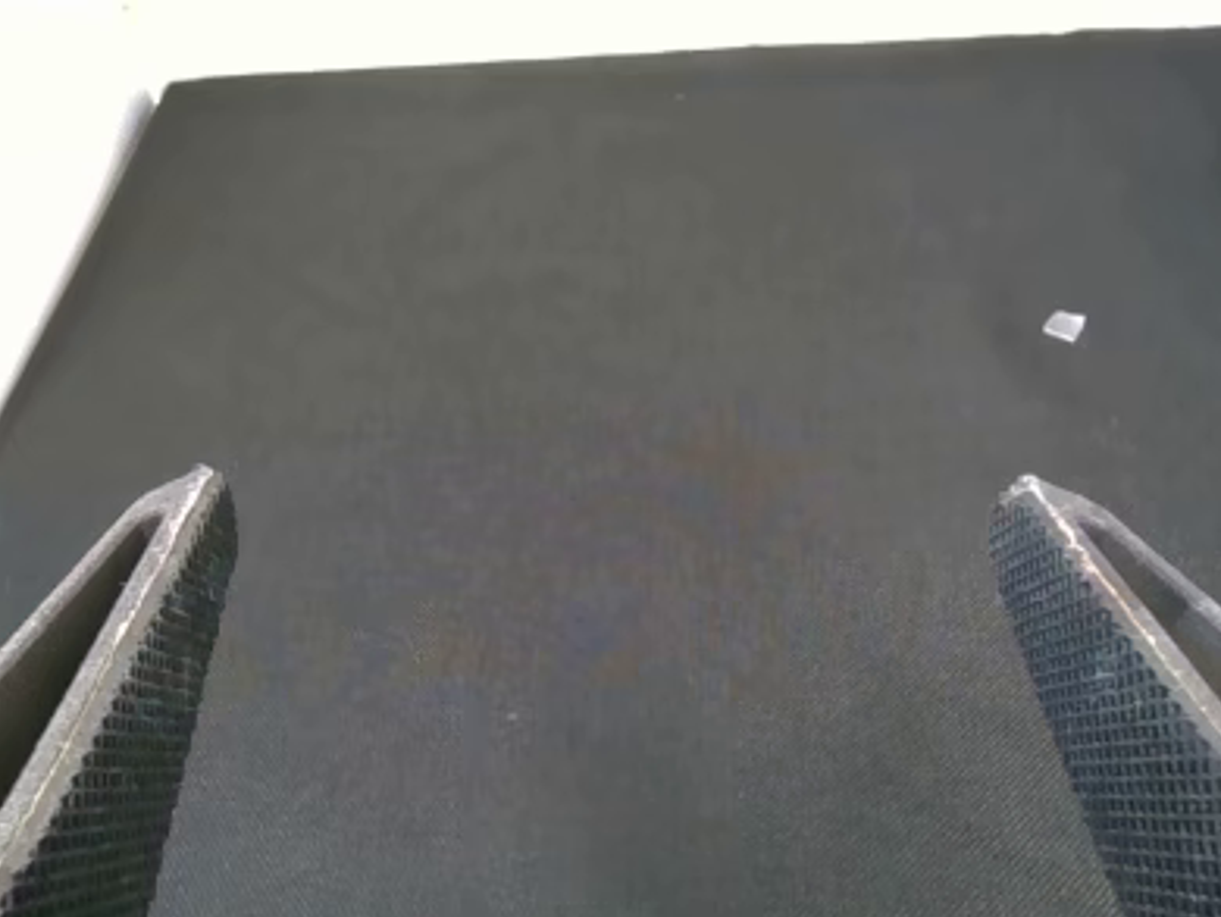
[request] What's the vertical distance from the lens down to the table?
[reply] 11.6 in
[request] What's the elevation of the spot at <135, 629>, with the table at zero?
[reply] 8.7 in
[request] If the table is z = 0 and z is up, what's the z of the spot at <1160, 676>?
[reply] 8.6 in
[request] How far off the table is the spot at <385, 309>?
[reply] 0.0 in
